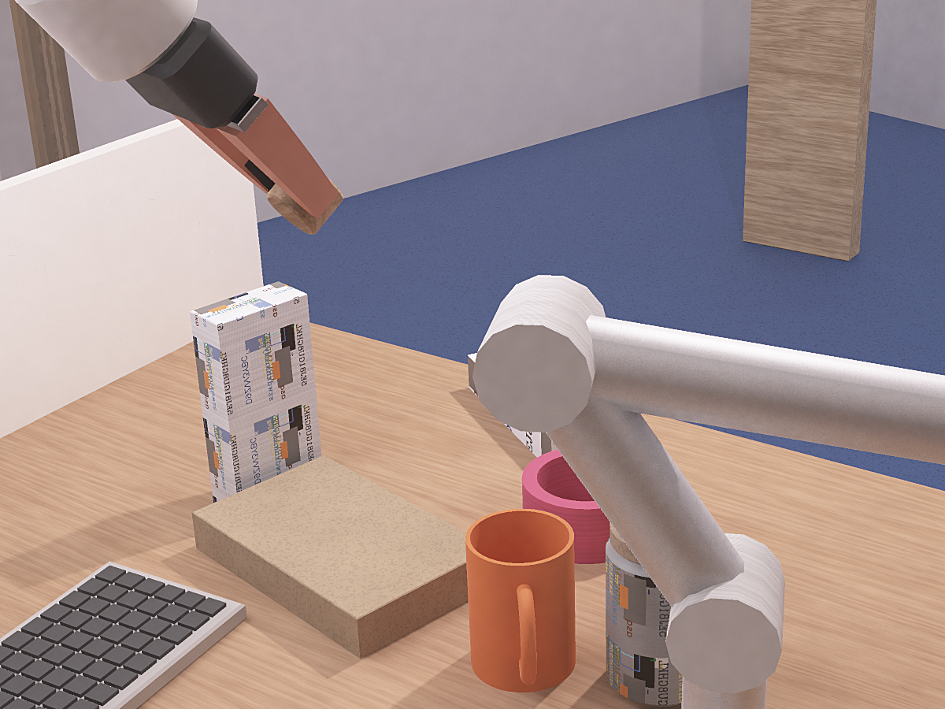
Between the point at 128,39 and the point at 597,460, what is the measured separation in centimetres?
32.3

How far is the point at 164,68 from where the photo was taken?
729mm

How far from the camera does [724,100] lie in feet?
15.665

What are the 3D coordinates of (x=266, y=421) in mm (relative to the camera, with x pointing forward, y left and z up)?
(1247, 164, -53)

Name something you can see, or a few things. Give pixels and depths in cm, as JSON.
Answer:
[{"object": "mug", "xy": [521, 599], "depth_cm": 99.2}]

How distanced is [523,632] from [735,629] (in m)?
0.177

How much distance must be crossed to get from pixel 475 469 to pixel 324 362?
0.883 feet

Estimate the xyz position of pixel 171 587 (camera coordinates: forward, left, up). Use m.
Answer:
(1.146, 0.221, -0.170)

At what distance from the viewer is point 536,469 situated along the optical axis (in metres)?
1.223

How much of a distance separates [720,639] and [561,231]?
297.3 centimetres

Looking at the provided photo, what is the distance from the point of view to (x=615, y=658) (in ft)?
3.355

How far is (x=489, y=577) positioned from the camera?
101.4 centimetres

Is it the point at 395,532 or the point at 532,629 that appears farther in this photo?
the point at 395,532

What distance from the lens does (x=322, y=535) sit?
1172mm

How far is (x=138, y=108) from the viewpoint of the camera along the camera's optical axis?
3628 mm

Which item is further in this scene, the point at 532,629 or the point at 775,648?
the point at 532,629

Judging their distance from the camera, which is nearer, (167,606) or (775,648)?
(775,648)

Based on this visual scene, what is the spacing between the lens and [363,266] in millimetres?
3628
